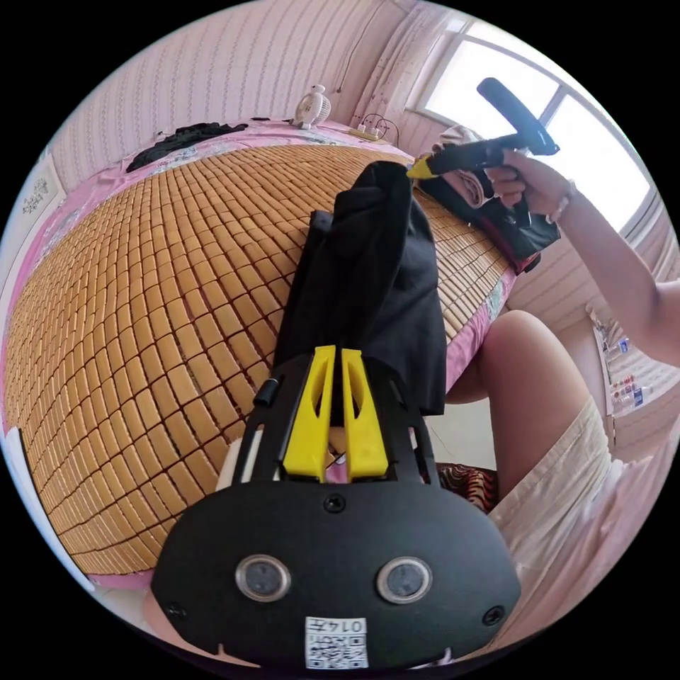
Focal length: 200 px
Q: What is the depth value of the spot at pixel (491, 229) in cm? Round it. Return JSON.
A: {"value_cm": 47}
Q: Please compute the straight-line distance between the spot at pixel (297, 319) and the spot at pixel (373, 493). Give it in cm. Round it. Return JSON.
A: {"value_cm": 17}
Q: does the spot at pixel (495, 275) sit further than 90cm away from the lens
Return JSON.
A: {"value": false}
